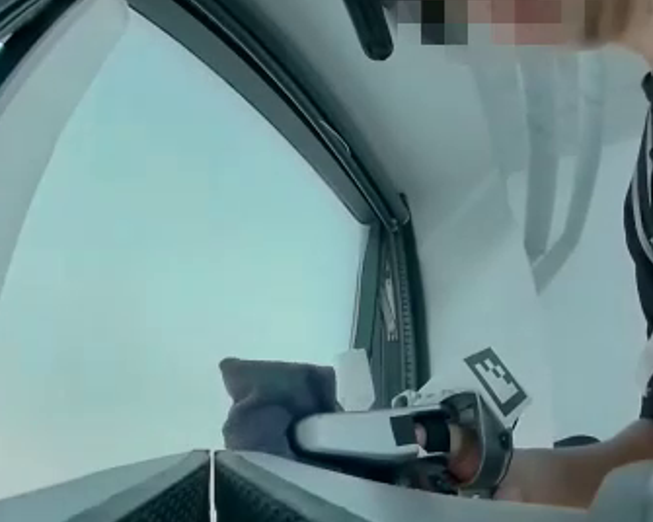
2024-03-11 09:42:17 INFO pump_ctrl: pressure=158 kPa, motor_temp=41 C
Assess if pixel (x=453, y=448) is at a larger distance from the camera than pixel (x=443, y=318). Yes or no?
no

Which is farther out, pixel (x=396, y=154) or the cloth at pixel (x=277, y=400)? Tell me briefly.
Pixel (x=396, y=154), I'd say.

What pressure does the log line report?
158 kPa

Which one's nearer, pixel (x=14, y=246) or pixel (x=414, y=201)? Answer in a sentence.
Pixel (x=14, y=246) is nearer the lens.

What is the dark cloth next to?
The dark cloth is next to the end of the white hand-held device.

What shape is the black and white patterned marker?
Square, tilted at an angle

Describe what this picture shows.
A person's hand is working a hand-held gripper device with a dark cloth at its end, in front of a large dark-framed window.

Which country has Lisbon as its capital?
Portugal

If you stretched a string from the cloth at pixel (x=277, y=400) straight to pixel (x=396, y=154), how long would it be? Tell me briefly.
About 72.7 centimetres.

